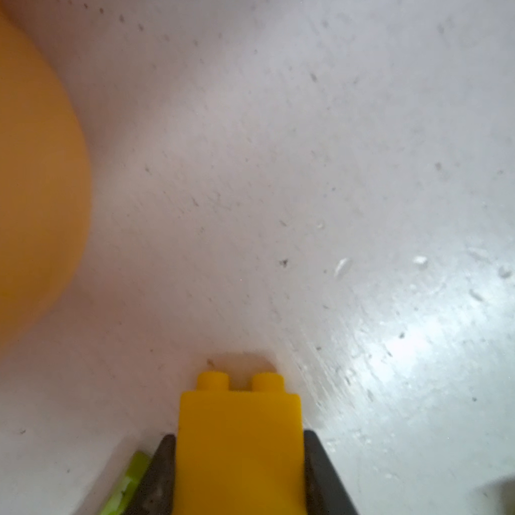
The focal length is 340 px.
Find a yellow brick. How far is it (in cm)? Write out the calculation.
Location: (241, 479)
Opposite edges: (175, 451), (304, 456)
Apparent size = sqrt((304 - 175)**2 + (456 - 451)**2) = 129 px
True size ~ 3.1 cm
Depth = focal length * true size / apparent size = 340 * 3.1 / 129 = 8.2 cm
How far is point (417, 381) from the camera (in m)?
0.096
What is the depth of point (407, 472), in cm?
10.3
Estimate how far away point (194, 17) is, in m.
0.078
